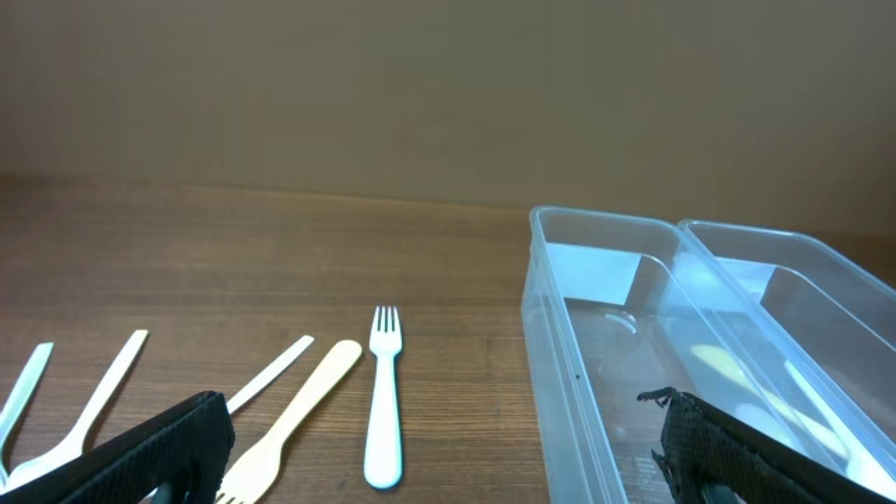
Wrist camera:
Is the target, the forks @ [381, 399], left or right of where the fingers are? left
Along the approach vector, what's the offset from the TCP to the containers @ [560, 352] (m)? 0.130
Measured only along the gripper's pointing direction, how far away from the fingertips is the forks @ [381, 399] (m)? 0.165
